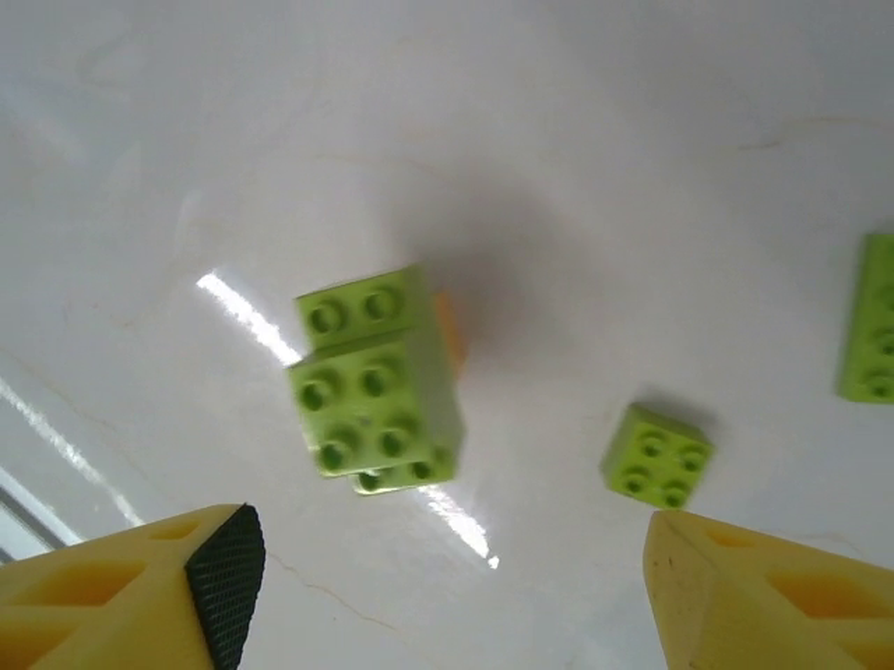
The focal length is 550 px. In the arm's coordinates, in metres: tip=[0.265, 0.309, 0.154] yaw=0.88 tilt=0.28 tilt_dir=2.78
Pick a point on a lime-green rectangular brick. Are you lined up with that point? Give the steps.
Lime-green rectangular brick: pixel (393, 300)
Where the gripper would land: (481, 349)
Offset right in the picture ≈ -0.022 m
Offset up in the picture ≈ 0.031 m
Picture right, in the arm's axes = (cos(yaw), sin(yaw)) = (cos(0.88), sin(0.88)) = (0.637, 0.771)
Picture up, in the arm's axes = (-sin(yaw), cos(yaw)) = (-0.771, 0.637)
Move = offset right · picture right + offset up · picture up = -0.022 · (0.637, 0.771) + 0.031 · (-0.771, 0.637) = (-0.038, 0.003) m
Goal = tip + move = (0.265, 0.309) + (-0.038, 0.003) = (0.227, 0.312) m
Length of the move = √((-0.038)² + 0.003²) = 0.038 m
Lined up (within 0.02 m)? 0.038 ≥ 0.02, so no
